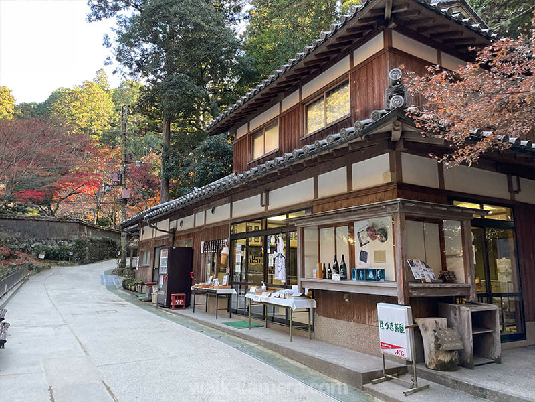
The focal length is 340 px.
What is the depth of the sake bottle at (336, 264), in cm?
641.0
